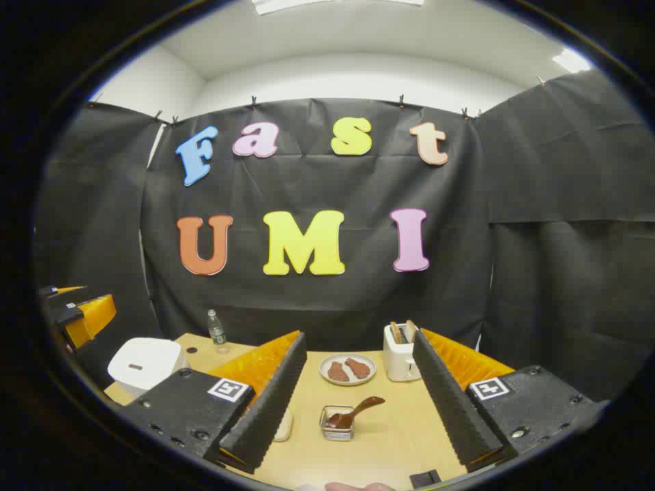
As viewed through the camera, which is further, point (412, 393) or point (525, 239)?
point (525, 239)

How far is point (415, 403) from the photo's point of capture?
1.428 ft

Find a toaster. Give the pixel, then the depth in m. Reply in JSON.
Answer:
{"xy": [400, 351], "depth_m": 0.548}

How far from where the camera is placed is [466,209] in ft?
2.891

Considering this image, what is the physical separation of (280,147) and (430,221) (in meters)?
0.802

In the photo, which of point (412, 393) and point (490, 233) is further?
point (490, 233)

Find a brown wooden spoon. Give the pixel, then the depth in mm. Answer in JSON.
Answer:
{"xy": [364, 407], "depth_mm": 301}

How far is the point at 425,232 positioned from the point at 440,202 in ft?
0.583

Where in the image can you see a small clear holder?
[335,432]

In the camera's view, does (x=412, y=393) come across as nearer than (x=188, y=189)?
Yes

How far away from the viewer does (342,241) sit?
936 millimetres

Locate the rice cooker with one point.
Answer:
[144,362]

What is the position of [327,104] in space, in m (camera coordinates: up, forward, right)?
(0.846, 0.942, -0.030)

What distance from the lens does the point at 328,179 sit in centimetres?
95.1

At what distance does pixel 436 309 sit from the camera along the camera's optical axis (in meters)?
0.884

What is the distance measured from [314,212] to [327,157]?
11.79 inches

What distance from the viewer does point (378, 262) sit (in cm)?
91.0

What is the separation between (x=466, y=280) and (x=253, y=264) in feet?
3.214

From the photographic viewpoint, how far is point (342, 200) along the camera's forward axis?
3.120 feet

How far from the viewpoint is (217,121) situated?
916 mm

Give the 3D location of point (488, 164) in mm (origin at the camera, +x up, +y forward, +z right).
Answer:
(494, 837, 808)
